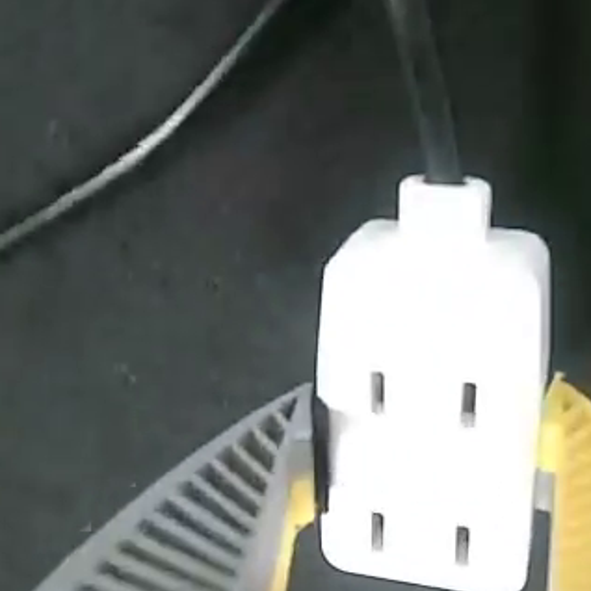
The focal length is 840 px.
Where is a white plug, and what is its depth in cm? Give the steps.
Pixel: (433, 298)
Endpoints: (413, 582), (446, 186)
Apparent span = √((446 - 413)² + (582 - 186)²) = 397 px
True span ≈ 5.4 cm
Depth = focal length × true span / apparent span = 840 × 5.4 / 397 = 11.4 cm
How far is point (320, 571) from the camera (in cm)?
15.1
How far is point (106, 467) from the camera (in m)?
0.150
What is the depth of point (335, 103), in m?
0.129
